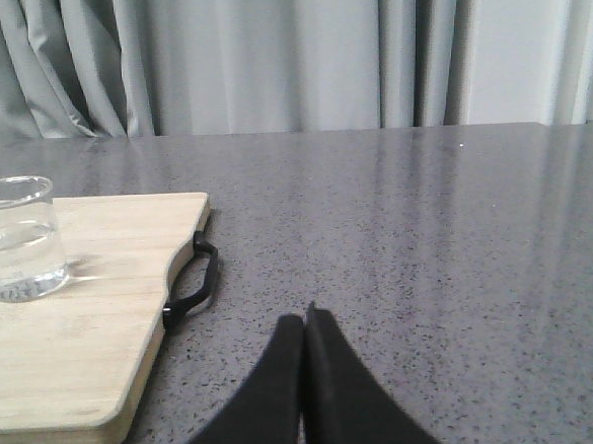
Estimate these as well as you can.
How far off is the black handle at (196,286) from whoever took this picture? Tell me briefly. Estimated at 335 mm.
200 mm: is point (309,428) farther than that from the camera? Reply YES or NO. NO
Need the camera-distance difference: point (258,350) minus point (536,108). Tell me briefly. -475 mm.
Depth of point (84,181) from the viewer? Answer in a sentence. I'd say 562 mm.
